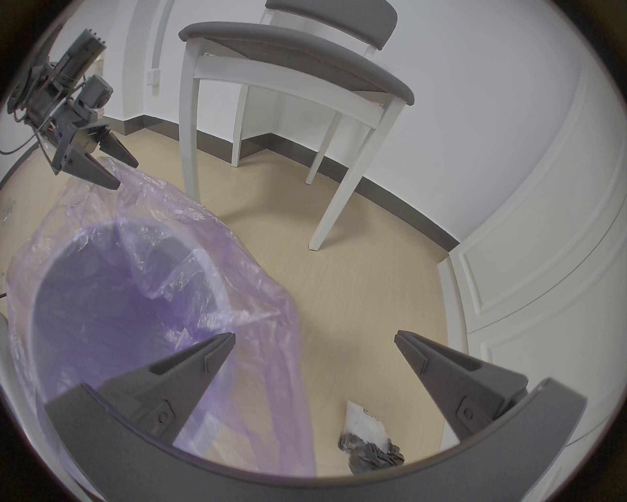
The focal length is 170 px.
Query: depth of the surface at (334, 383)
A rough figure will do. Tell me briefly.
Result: The distance from the camera to the surface at (334, 383) is 30 cm.
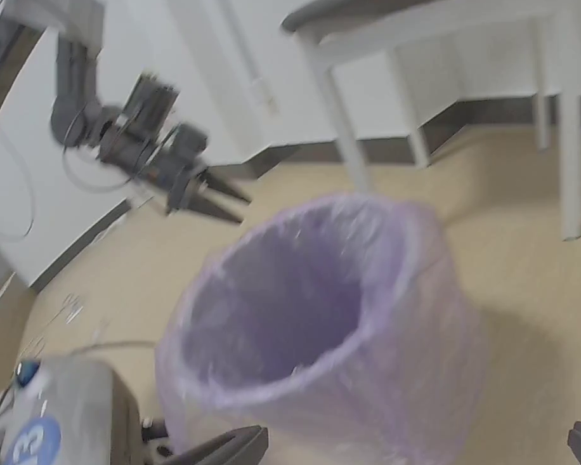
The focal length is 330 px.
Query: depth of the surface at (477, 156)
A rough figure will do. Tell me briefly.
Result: The distance from the camera to the surface at (477, 156) is 77 cm.
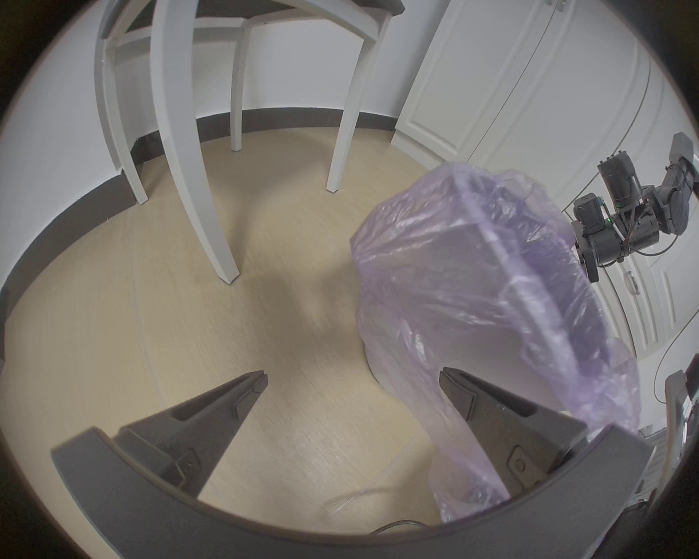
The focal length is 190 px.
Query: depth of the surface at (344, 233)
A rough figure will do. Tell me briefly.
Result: The distance from the camera to the surface at (344, 233) is 39 cm.
